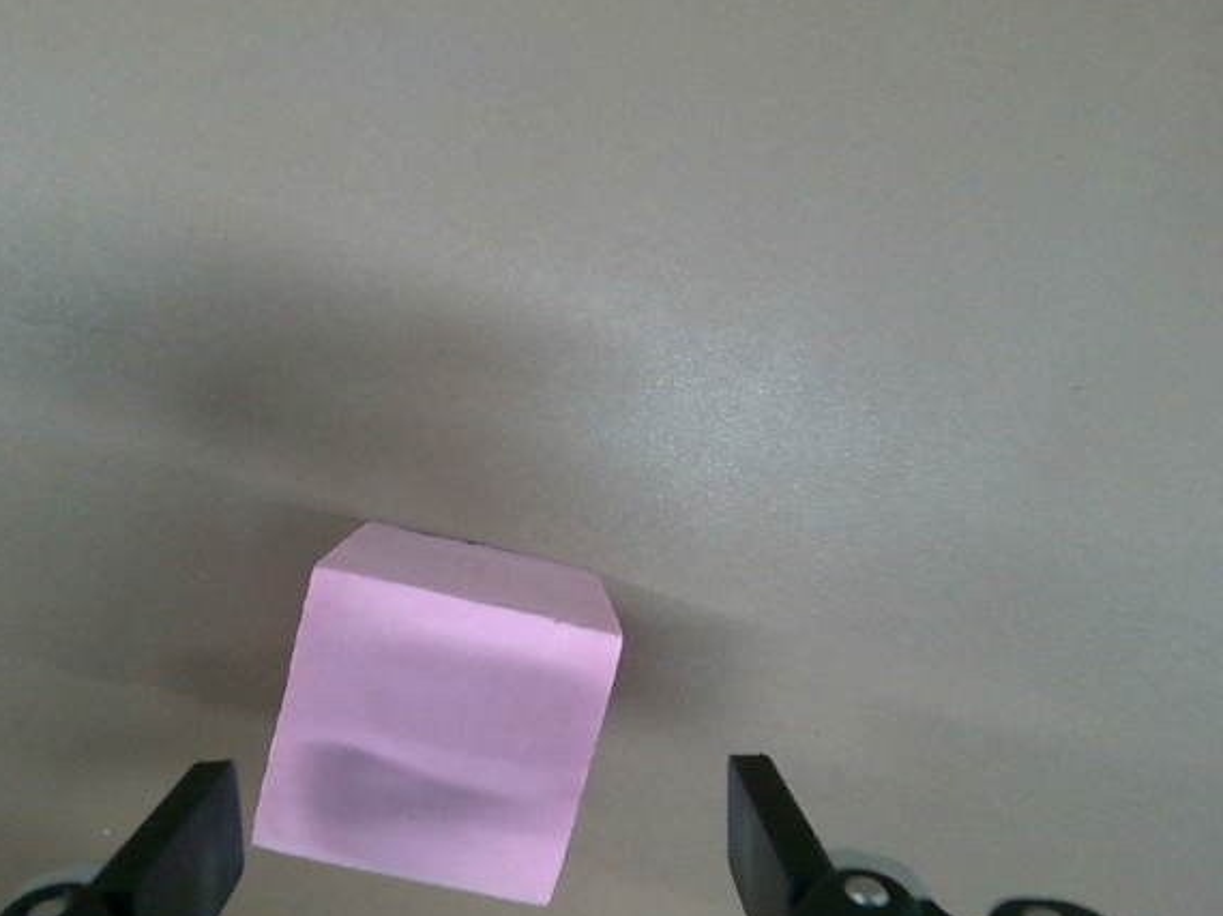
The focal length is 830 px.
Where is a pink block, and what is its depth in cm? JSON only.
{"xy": [453, 668], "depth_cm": 16.5}
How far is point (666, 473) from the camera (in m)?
0.221
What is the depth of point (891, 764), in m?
0.231
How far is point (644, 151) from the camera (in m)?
0.212
